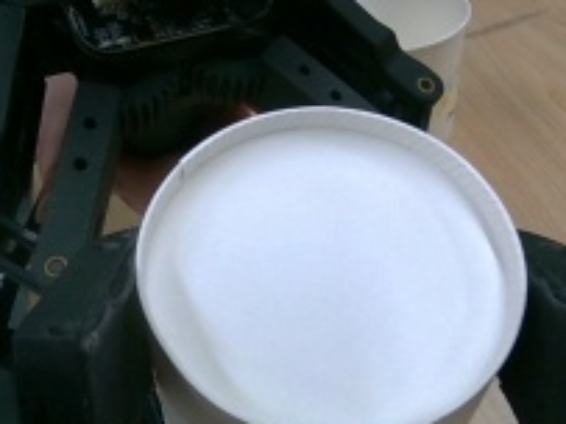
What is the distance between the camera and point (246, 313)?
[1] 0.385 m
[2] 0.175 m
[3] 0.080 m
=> [3]
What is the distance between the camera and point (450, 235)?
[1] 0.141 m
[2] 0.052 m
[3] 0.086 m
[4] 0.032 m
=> [3]
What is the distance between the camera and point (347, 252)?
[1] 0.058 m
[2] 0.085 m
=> [2]
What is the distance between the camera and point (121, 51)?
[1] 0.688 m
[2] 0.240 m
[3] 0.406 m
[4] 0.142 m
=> [4]
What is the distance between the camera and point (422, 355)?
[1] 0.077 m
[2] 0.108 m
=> [1]
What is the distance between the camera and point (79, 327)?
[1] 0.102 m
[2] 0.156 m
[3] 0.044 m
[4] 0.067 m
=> [4]
